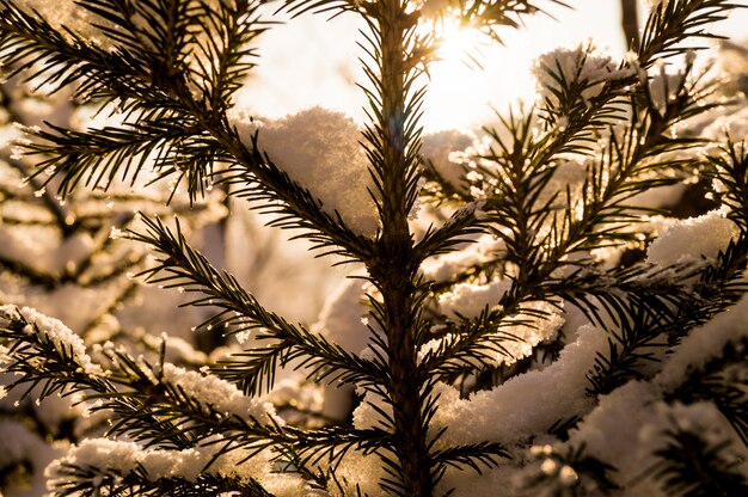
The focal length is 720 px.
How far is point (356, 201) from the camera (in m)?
0.332
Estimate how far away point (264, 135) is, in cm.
32.6
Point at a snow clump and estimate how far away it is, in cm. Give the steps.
Position in the image: (320, 160)
Edges: (237, 112), (378, 215)
Size in the image = sqrt((378 - 237)^2 + (215 - 112)^2) = 175 px
Actual size ≈ 8.1 cm
Depth = focal length * actual size / size in the image = 720 * 8.1 / 175 = 33.3 cm
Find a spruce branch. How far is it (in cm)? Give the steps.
Position in the image: (247, 320)
Edges: (130, 232), (369, 382)
Size in the image = sqrt((369 - 130)^2 + (382 - 232)^2) = 282 px
Actual size ≈ 12.9 cm
Depth = focal length * actual size / size in the image = 720 * 12.9 / 282 = 32.9 cm
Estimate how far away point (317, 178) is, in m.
0.327
